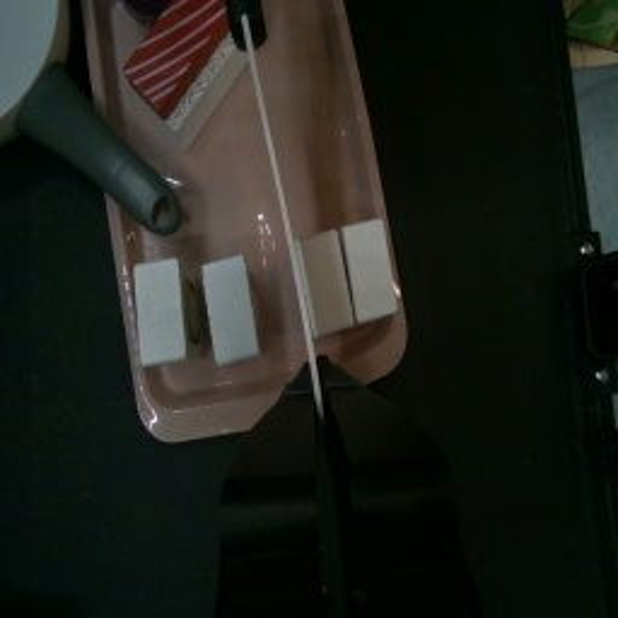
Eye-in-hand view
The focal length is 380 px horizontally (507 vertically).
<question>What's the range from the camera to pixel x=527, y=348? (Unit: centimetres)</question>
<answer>22.6 centimetres</answer>
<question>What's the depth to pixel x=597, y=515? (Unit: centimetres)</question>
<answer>21.9 centimetres</answer>
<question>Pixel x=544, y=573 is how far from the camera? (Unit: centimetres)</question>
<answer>21.6 centimetres</answer>
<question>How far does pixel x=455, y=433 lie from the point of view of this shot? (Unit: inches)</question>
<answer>8.6 inches</answer>
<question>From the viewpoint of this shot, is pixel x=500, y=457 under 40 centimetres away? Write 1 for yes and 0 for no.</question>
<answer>1</answer>
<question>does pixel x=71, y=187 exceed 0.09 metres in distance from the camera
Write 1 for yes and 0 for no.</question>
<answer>1</answer>
